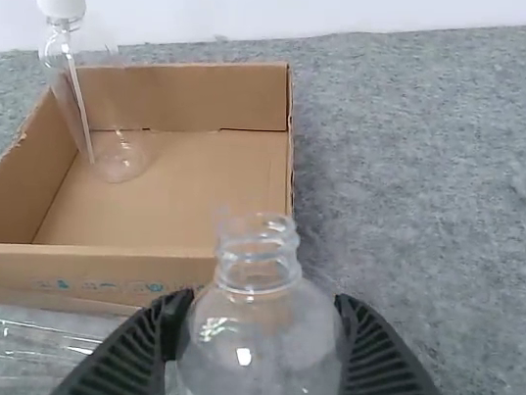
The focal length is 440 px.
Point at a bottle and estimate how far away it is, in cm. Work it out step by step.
Position in the image: (260, 354)
Opposite edges: (181, 330), (342, 330)
Span in pixels = 342 − 181 = 161 px
Physical span ≈ 4.1 cm
Distance from the camera = focal length × physical span ÷ span in pixels = 440 × 4.1 ÷ 161 = 11.2 cm
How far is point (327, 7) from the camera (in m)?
0.41
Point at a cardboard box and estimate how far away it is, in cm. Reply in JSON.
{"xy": [233, 134], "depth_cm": 32.7}
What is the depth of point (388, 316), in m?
0.23
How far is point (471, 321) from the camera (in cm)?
23.0
